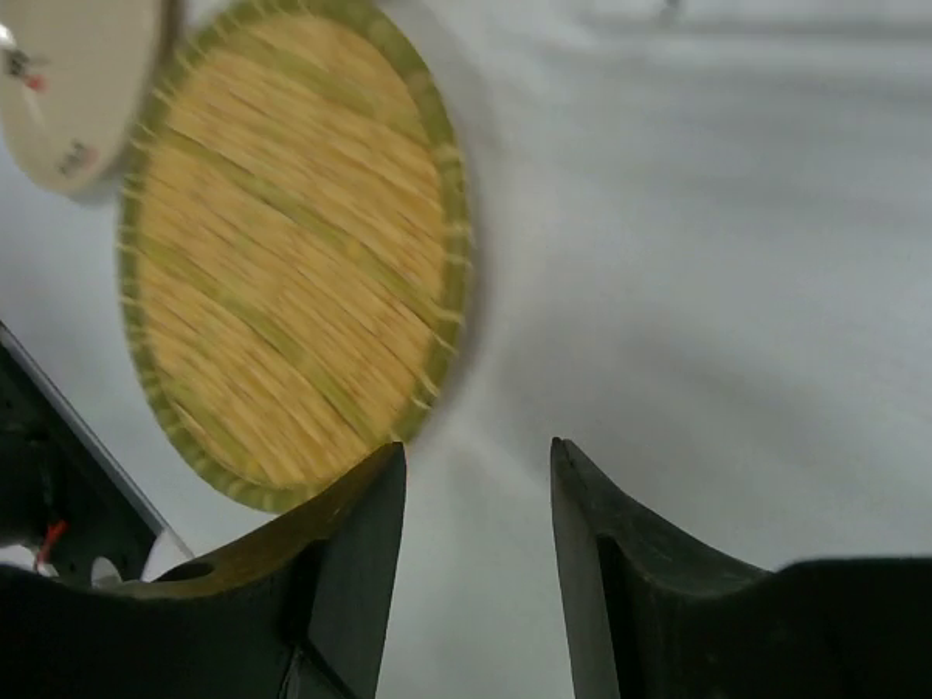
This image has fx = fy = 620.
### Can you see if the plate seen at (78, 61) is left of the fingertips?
Yes

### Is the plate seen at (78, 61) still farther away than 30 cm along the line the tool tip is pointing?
No

